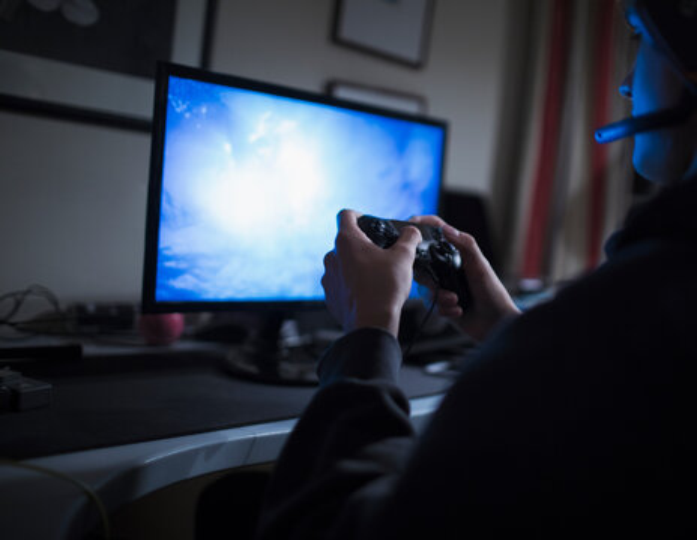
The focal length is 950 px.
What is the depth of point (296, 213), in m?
1.276
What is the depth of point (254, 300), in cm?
126.1
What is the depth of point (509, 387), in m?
0.748
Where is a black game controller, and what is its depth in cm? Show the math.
Position in the image: (427, 252)
Opposite edges: (361, 216), (469, 294)
Size in pixels = √((469 − 361)² + (294 − 216)²) = 133 px
Actual size ≈ 15.7 cm
Depth = focal length × actual size / size in pixels = 950 × 15.7 / 133 = 112.1 cm
